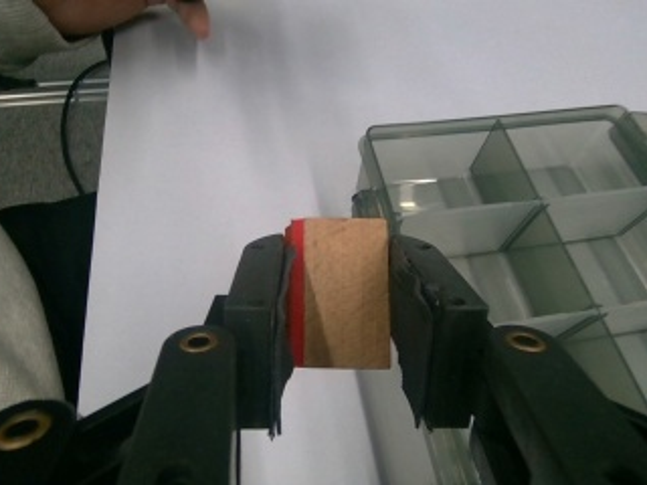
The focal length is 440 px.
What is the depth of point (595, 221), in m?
0.202
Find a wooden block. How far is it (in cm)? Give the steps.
Pixel: (338, 306)
Endpoints: (338, 219), (338, 366)
Size in pixels = 366 − 219 = 147 px
Physical size ≈ 3.1 cm
Depth = focal length × physical size ÷ size in pixels = 440 × 3.1 ÷ 147 = 9.3 cm
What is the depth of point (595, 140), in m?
0.224
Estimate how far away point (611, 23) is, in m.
0.313
